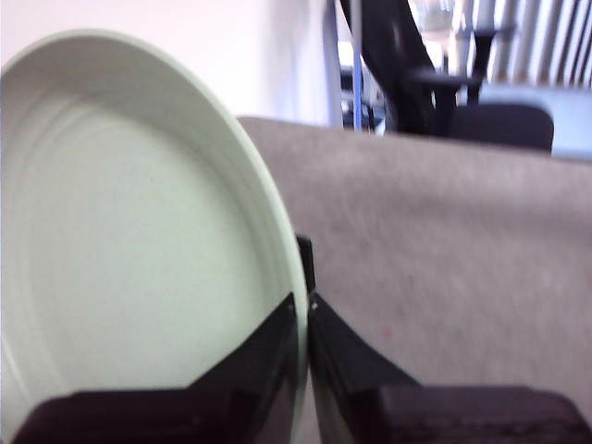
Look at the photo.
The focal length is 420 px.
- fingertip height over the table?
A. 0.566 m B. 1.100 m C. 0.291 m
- C. 0.291 m
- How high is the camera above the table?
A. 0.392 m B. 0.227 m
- A. 0.392 m
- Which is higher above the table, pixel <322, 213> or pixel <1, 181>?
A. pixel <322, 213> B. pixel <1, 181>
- B. pixel <1, 181>
